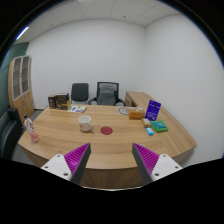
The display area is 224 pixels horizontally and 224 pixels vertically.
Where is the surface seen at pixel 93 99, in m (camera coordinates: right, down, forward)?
(-0.334, -0.219, 1.534)

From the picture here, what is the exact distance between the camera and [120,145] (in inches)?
20.51

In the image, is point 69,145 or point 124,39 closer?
point 69,145

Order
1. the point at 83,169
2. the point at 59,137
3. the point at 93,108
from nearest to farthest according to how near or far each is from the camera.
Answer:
the point at 83,169 < the point at 59,137 < the point at 93,108

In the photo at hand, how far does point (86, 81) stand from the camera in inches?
73.85

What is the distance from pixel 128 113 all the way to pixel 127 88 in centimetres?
137.5

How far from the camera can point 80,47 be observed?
57.68 inches

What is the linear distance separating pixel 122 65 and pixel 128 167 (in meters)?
1.944

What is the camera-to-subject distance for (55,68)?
1595 millimetres

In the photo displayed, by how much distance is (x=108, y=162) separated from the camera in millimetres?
404

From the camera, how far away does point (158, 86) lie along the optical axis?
1.340 meters

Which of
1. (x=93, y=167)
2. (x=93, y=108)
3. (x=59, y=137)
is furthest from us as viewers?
(x=93, y=108)

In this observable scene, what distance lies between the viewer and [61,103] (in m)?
0.796

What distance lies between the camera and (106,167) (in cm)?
37.7

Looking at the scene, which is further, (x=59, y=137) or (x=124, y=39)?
(x=124, y=39)

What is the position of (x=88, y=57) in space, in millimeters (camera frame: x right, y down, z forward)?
(-524, -1201, 1617)

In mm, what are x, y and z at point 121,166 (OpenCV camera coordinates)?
(48, 283, 386)

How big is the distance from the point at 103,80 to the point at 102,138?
1.625m

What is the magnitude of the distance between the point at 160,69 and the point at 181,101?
2.327 ft

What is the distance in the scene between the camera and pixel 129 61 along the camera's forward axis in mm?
1747

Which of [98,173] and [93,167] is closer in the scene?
[93,167]

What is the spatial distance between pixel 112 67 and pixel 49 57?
1674 millimetres

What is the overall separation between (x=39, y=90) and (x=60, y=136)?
2.244m
